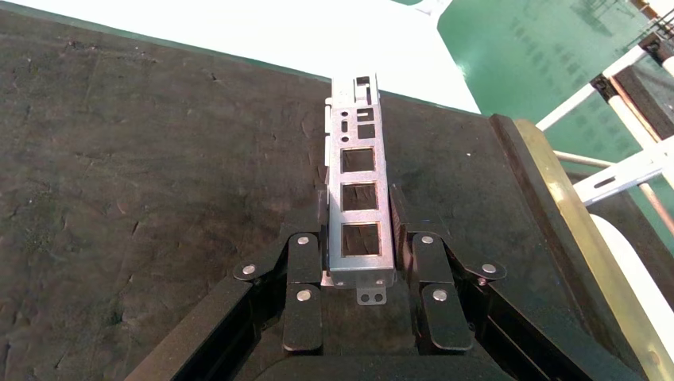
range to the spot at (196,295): 14.8 centimetres.
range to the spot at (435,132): 28.9 centimetres.
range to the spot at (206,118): 19.3 centimetres.
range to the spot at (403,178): 24.5 centimetres.
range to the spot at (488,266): 10.7 centimetres.
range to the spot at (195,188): 17.1 centimetres.
